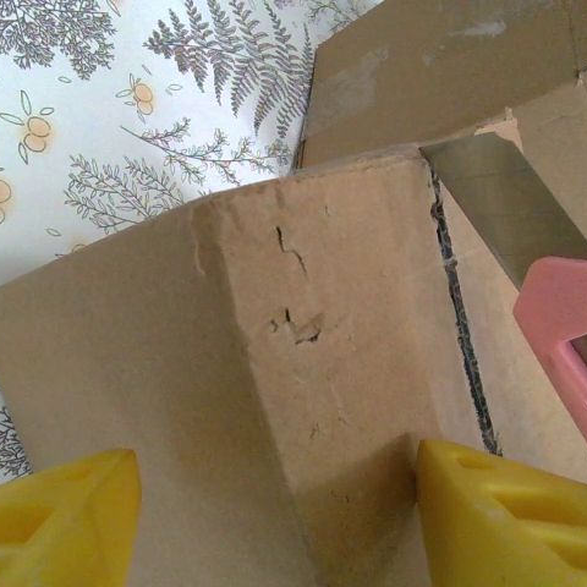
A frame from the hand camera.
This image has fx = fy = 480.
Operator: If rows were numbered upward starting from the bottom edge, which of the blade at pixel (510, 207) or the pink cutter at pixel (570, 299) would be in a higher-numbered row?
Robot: The blade
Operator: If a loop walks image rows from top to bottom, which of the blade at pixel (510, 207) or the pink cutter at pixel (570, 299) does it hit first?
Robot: The blade
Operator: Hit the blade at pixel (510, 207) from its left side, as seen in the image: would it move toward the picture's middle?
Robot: No
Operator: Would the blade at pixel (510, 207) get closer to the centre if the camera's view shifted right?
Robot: Yes
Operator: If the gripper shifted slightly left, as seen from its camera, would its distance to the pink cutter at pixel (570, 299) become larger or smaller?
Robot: Larger
